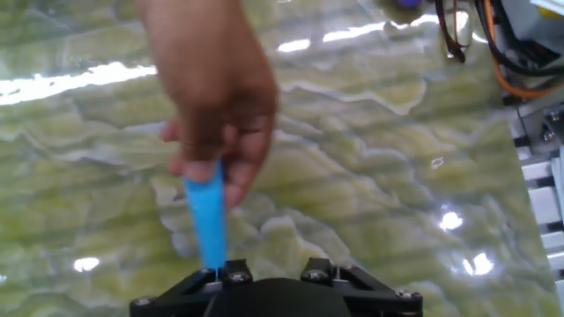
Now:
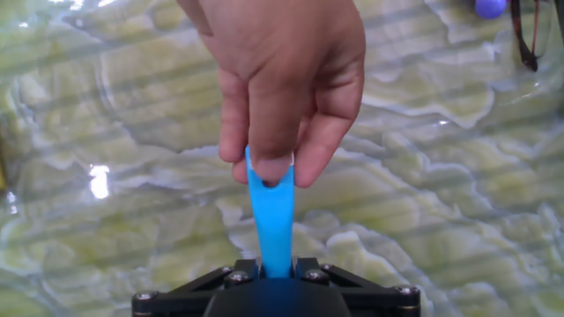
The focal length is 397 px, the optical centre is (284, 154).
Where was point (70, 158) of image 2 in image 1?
[18, 131]
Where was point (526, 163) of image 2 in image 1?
[464, 151]
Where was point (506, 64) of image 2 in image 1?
[436, 57]
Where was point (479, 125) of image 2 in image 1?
[413, 112]
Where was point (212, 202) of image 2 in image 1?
[148, 179]
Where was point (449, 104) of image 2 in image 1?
[383, 92]
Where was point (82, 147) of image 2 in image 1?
[31, 121]
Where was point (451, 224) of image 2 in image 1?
[390, 212]
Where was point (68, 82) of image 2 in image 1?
[30, 61]
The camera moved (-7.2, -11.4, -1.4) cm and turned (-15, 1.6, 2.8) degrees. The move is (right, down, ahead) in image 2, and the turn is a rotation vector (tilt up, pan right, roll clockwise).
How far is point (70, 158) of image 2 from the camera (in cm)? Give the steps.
Same point in image 1: (18, 131)
Lens distortion: small
Without the rotation = (18, 131) rotated by (15, -1.6, -2.8) degrees = (-15, 36)
Shift in y = 36 − 158 = -122 px
Pixels from centre = 36 − 154 = -118 px
Depth = (focal length × move down − pixels from centre × move ahead) / shift = (397 × (-11.4) − (-118) × (-1.4)) / (-122) = (-4525.8 − 165.2) / (-122) = -4691 / (-122) = 38.5 cm
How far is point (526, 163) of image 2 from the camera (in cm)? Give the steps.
Same point in image 1: (464, 151)
Lens distortion: small
Without the rotation = (464, 151) rotated by (15, -1.6, -2.8) degrees = (455, 36)
Shift in y = 36 − 163 = -127 px
Pixels from centre = 36 − 154 = -118 px
Depth = (focal length × move down − pixels from centre × move ahead) / shift = (397 × (-11.4) − (-118) × (-1.4)) / (-127) = (-4525.8 − 165.2) / (-127) = -4691 / (-127) = 36.9 cm
